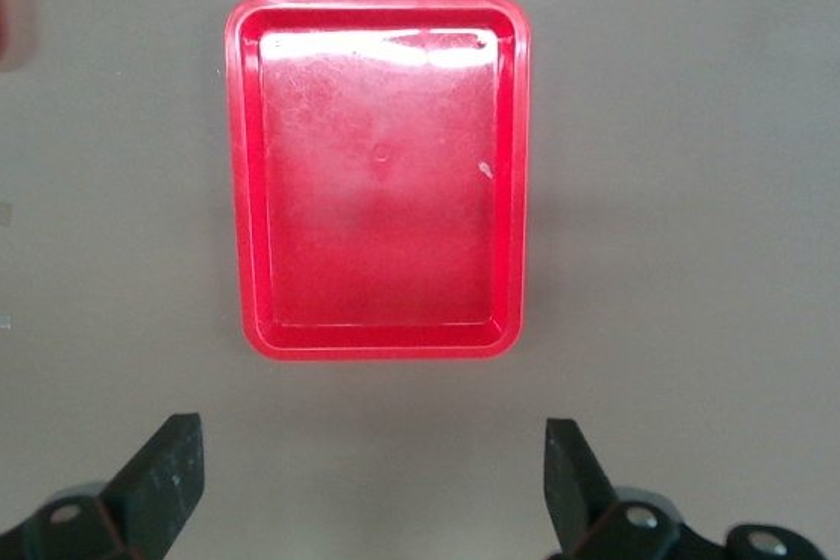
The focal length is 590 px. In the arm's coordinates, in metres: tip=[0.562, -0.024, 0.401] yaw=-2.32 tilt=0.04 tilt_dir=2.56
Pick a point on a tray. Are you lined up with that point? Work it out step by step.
Tray: pixel (379, 104)
Spot straight below the gripper: (400, 217)
Error right in the picture ≈ -0.017 m
Error up in the picture ≈ 0.105 m
Picture right, in the arm's axes = (cos(yaw), sin(yaw)) = (cos(-2.32), sin(-2.32)) = (-0.681, -0.732)
Picture up, in the arm's axes = (-sin(yaw), cos(yaw)) = (0.732, -0.681)
Move = error right * picture right + error up * picture up = -0.017 * (-0.681, -0.732) + 0.105 * (0.732, -0.681) = (0.088, -0.059) m
Target = tip + move = (0.562, -0.024) + (0.088, -0.059) = (0.650, -0.083) m
Length of the move = sqrt(0.088^2 + (-0.059)^2) = 0.106 m
Lined up (within 0.02 m)? 0.106 >= 0.02, so no
